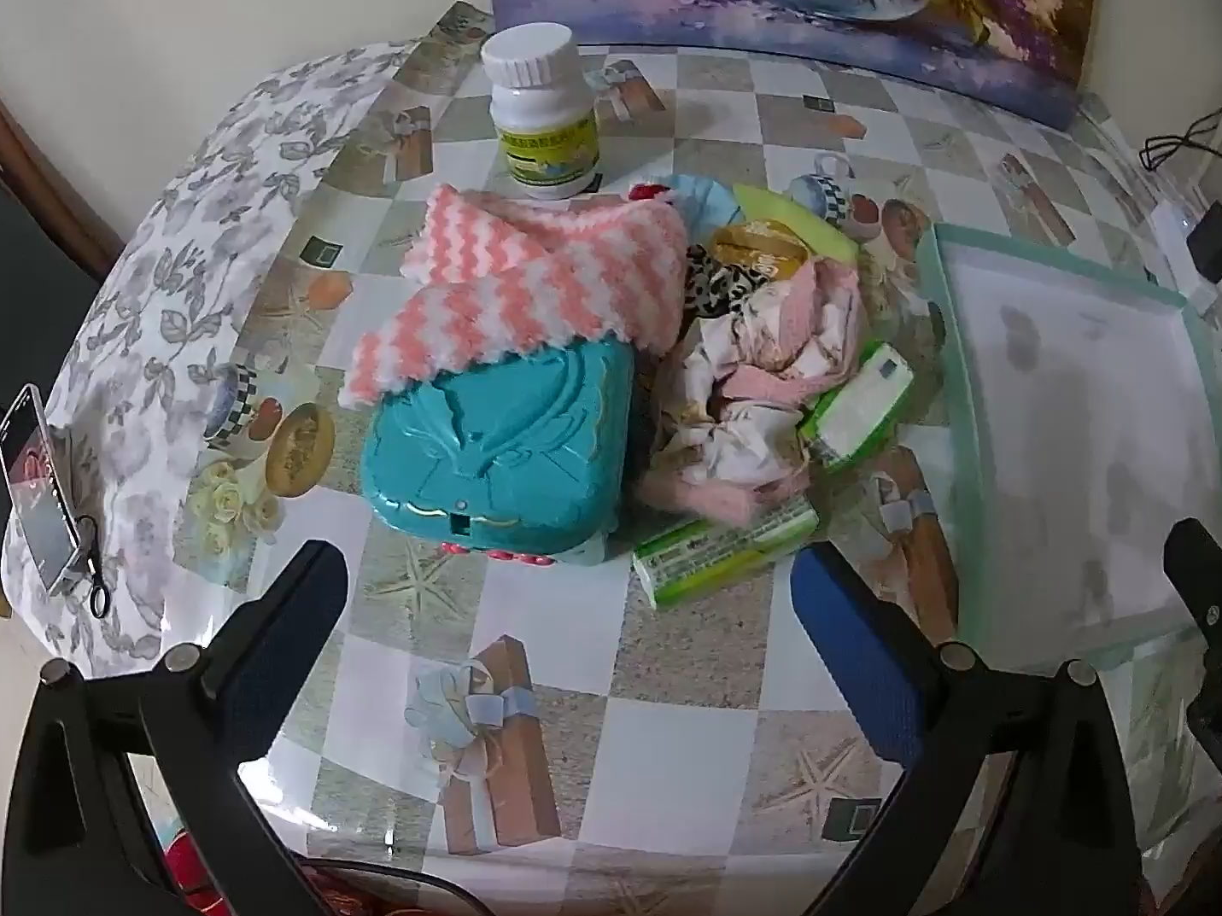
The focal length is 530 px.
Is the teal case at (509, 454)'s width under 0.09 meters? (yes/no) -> Yes.
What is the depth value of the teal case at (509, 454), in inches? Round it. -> 6 inches or so.
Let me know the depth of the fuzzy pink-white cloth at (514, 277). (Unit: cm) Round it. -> Its depth is about 17 centimeters.
